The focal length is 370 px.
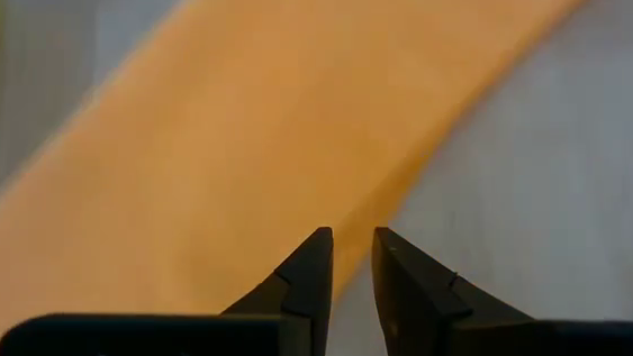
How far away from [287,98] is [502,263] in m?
0.120

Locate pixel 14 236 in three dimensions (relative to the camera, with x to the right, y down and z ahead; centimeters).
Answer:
(-14.5, 2.8, 17.3)

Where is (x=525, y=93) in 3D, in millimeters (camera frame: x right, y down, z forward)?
(95, -38, 164)

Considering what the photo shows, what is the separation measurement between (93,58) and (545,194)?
238 mm

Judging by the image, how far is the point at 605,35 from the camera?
0.543 feet

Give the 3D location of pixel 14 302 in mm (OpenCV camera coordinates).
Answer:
(-139, 58, 166)

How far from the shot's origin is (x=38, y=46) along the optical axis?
20.9 centimetres

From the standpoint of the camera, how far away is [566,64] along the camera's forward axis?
0.540 feet

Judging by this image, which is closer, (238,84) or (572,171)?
(572,171)

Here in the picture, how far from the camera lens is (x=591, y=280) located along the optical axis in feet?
0.468

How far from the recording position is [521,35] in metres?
0.170

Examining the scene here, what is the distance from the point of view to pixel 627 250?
0.471ft

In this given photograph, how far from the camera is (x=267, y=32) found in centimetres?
18.6

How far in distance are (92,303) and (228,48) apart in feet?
0.450

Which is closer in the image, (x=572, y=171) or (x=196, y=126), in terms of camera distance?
(x=572, y=171)

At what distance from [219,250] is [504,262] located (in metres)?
0.122

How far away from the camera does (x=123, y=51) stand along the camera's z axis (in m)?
0.200

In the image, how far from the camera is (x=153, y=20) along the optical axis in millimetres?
202

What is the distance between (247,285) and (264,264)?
12 mm
